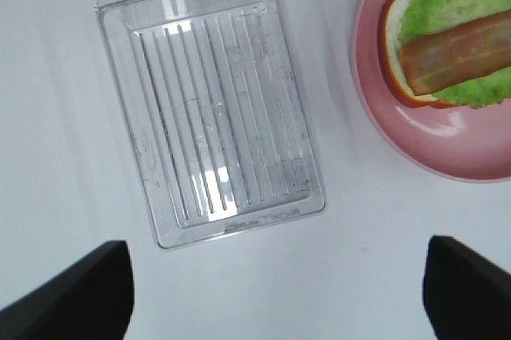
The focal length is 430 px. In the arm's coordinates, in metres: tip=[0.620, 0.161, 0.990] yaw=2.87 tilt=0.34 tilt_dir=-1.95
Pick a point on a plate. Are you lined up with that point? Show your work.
Plate: at (495, 143)
Going straight down, the gripper lands at: (260, 185)
Error right in the image ≈ 0.199 m
Error up in the image ≈ 0.041 m
Image right, in the arm's axes = (cos(yaw), sin(yaw)) = (cos(2.87), sin(2.87)) = (-0.963, 0.268)
Image up, in the arm's axes = (-sin(yaw), cos(yaw)) = (-0.268, -0.963)
Move = error right · image right + error up · image up = 0.199 · (-0.963, 0.268) + 0.041 · (-0.268, -0.963) = (-0.203, 0.014) m
Target = tip + move = (0.620, 0.161) + (-0.203, 0.014) = (0.417, 0.175) m
Length of the move = √((-0.203)² + 0.014²) = 0.203 m
Lined up (within 0.02 m)? 0.203 ≥ 0.02, so no
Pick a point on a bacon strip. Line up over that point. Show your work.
Bacon strip: at (484, 45)
Going straight down, the gripper lands at: (260, 185)
Error right in the image ≈ 0.171 m
Error up in the image ≈ 0.116 m
Image right, in the arm's axes = (cos(yaw), sin(yaw)) = (cos(2.87), sin(2.87)) = (-0.963, 0.268)
Image up, in the arm's axes = (-sin(yaw), cos(yaw)) = (-0.268, -0.963)
Move = error right · image right + error up · image up = 0.171 · (-0.963, 0.268) + 0.116 · (-0.268, -0.963) = (-0.196, -0.066) m
Target = tip + move = (0.620, 0.161) + (-0.196, -0.066) = (0.424, 0.095) m
Length of the move = √((-0.196)² + (-0.066)²) = 0.207 m
Lined up already (within 0.02 m)? 0.207 ≥ 0.02, so no
